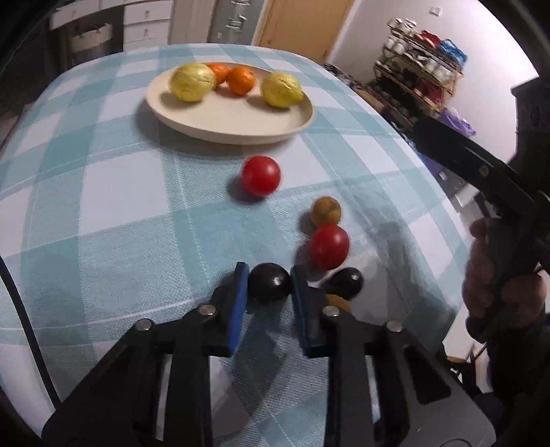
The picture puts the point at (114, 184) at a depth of 0.158 metres.
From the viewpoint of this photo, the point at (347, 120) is 0.350 metres away.
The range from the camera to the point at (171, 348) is 0.064 metres.
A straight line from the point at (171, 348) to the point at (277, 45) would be 2.933 metres long.
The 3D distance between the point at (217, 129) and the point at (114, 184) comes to 0.132 metres.
